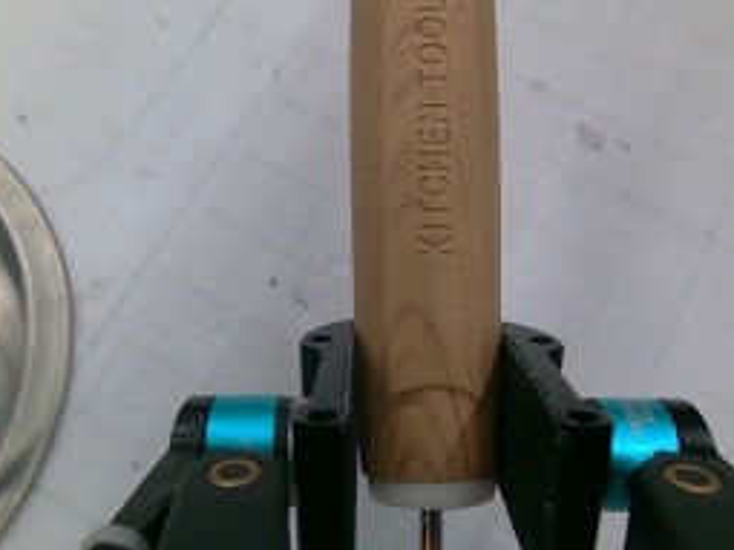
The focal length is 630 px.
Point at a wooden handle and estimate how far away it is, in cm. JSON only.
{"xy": [427, 151], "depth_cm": 9.1}
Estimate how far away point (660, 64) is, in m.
0.18
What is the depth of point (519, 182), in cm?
16.8
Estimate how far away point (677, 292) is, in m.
0.16
